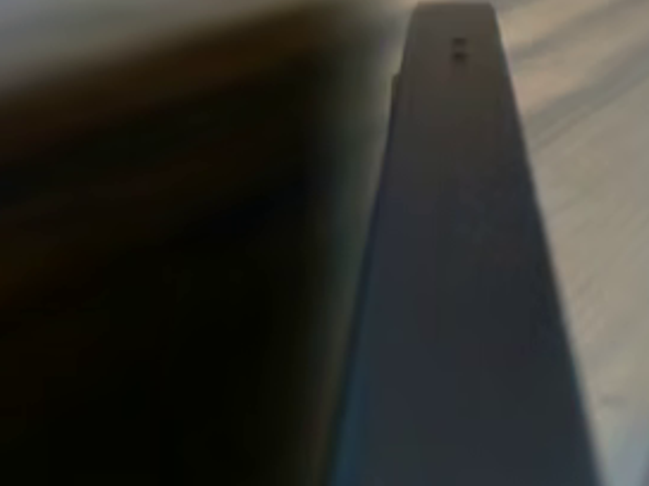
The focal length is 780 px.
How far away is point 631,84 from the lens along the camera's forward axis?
0.502 feet

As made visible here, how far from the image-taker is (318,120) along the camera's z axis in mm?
79

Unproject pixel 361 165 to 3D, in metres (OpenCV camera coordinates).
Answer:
(0.004, -0.009, 0.087)

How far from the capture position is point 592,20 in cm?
12.6

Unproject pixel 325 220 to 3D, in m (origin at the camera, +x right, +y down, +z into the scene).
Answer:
(0.000, -0.002, 0.085)

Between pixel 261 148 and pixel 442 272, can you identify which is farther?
pixel 261 148

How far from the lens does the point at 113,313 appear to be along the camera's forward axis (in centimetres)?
6.6

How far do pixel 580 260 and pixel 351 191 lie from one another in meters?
0.095

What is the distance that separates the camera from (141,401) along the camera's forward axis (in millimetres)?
72

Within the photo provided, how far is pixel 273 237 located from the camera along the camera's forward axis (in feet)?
0.260

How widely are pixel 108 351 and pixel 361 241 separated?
0.034m

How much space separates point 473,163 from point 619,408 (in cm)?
22.5

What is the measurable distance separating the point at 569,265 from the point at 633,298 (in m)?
0.073

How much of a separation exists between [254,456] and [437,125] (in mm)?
44

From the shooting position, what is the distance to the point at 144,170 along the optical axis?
0.211ft

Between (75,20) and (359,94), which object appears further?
(359,94)

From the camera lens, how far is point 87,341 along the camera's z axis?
0.214ft

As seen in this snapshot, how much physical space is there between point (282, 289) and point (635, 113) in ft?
0.371

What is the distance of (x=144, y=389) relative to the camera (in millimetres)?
72

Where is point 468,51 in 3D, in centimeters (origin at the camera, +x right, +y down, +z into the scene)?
(1.5, -1.9, 7.7)
